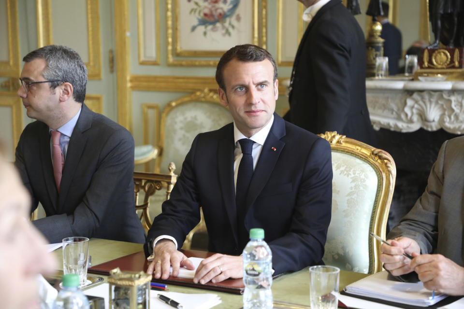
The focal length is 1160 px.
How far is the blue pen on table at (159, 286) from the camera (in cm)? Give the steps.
Endpoints: (150, 284), (166, 288)
Physical size ≈ 4.0 cm
Apparent size = √((166 − 150)² + (288 − 284)²) = 16 px
Depth = focal length × physical size / apparent size = 1160 × 4.0 / 16 = 290.0 cm
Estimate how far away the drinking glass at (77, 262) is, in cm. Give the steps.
Endpoints: (81, 237), (81, 287)
Physical size ≈ 12.5 cm
Apparent size = 287 − 237 = 50 px
Depth = focal length × physical size / apparent size = 1160 × 12.5 / 50 = 290.0 cm
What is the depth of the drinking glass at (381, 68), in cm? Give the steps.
Endpoints: (381, 56), (381, 77)
Physical size ≈ 9.4 cm
Apparent size = 77 − 56 = 21 px
Depth = focal length × physical size / apparent size = 1160 × 9.4 / 21 = 519.2 cm
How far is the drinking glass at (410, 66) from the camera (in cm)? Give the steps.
Endpoints: (411, 54), (411, 75)
Physical size ≈ 10.1 cm
Apparent size = 75 − 54 = 21 px
Depth = focal length × physical size / apparent size = 1160 × 10.1 / 21 = 557.9 cm
